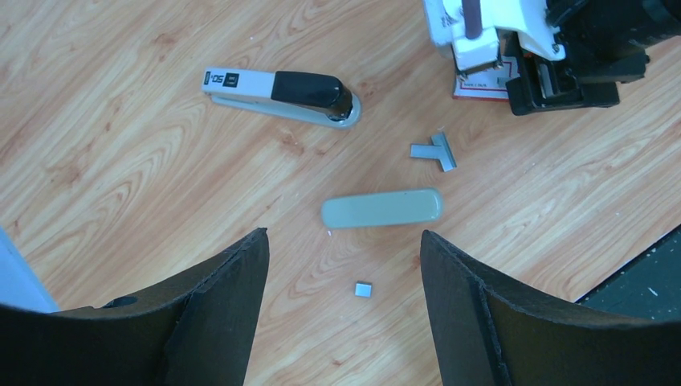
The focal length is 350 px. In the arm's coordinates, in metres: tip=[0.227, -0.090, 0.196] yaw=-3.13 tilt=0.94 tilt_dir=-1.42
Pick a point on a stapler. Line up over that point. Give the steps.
Stapler: pixel (306, 96)
Spot straight below the gripper: (377, 222)
Offset right in the picture ≈ -0.056 m
Offset up in the picture ≈ 0.104 m
Picture right, in the arm's axes = (cos(yaw), sin(yaw)) = (cos(-3.13), sin(-3.13)) = (-1.000, -0.012)
Picture up, in the arm's axes = (-sin(yaw), cos(yaw)) = (0.012, -1.000)
Move = offset right · picture right + offset up · picture up = -0.056 · (-1.000, -0.012) + 0.104 · (0.012, -1.000) = (0.057, -0.103) m
Goal = tip + move = (0.227, -0.090) + (0.057, -0.103) = (0.284, -0.193) m
Distance to move = √(0.057² + (-0.103)²) = 0.118 m
Already lined up (within 0.02 m)? 0.118 ≥ 0.02, so no
